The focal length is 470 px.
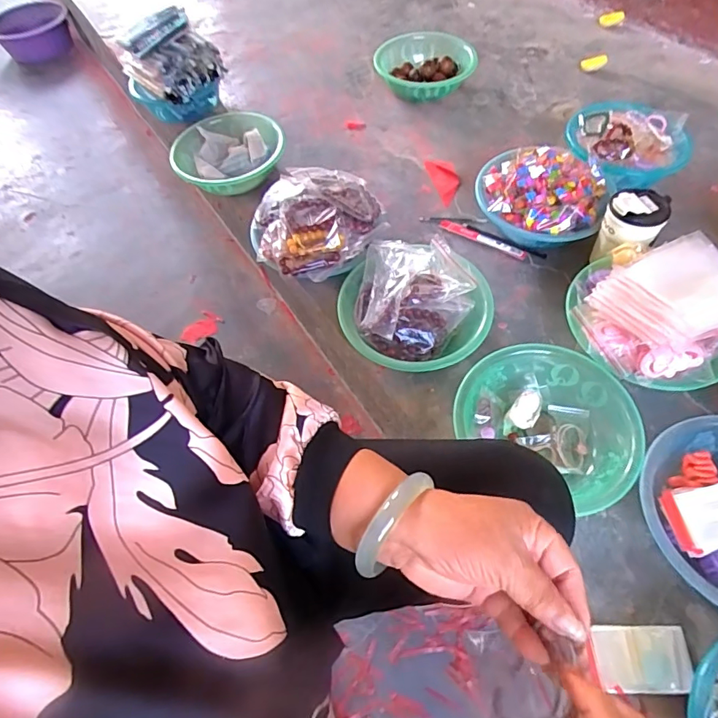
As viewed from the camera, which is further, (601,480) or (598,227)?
(598,227)

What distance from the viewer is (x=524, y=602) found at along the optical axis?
277mm

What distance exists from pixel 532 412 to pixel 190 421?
545 millimetres

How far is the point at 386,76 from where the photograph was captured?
1110 millimetres

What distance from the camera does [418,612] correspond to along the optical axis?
29.58 inches

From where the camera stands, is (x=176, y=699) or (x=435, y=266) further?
(x=435, y=266)

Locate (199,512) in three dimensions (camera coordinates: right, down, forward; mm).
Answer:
(-85, 81, 252)

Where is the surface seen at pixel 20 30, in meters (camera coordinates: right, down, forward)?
(-1.436, -1.392, 2.011)

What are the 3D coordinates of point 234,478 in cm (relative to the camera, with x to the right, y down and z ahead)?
(-7.1, 6.8, 26.9)

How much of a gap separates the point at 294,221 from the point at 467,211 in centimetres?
35.0

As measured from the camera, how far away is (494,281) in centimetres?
86.4

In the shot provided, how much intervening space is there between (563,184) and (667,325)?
337mm

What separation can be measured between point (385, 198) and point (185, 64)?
0.619 meters

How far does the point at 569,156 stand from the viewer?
860 mm

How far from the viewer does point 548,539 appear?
0.293 m

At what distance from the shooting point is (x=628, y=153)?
0.883 m

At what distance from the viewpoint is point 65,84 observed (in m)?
1.900

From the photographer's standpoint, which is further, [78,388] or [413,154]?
[413,154]

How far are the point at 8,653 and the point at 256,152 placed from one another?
103.0cm

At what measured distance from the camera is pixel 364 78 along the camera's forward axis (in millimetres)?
1222

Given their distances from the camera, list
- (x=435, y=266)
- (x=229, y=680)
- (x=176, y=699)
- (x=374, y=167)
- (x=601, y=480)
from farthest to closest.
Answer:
(x=374, y=167), (x=435, y=266), (x=601, y=480), (x=229, y=680), (x=176, y=699)

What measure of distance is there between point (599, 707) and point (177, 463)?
245mm

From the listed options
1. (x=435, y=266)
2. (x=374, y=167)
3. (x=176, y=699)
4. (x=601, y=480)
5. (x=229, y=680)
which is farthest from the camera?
(x=374, y=167)
